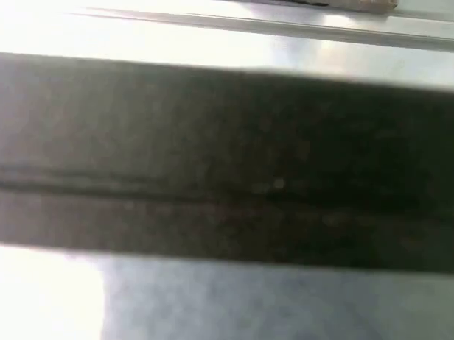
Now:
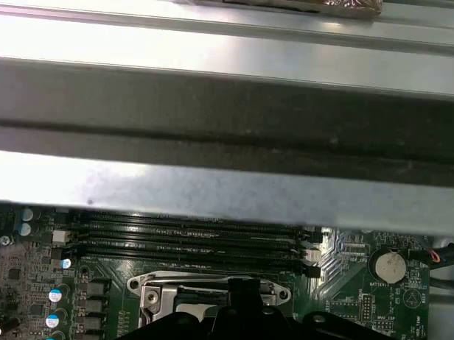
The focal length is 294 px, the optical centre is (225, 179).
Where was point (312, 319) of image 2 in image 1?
out of view
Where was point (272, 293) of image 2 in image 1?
hidden
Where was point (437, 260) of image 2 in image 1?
out of view
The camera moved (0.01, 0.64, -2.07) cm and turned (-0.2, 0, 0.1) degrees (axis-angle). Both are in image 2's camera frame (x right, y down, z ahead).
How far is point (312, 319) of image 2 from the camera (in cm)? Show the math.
Same point in image 1: out of view, so can't triangulate
Estimated depth ≈ 10.6 cm
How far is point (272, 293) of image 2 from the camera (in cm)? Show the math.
Same point in image 1: hidden, so can't triangulate
Estimated depth ≈ 18.1 cm
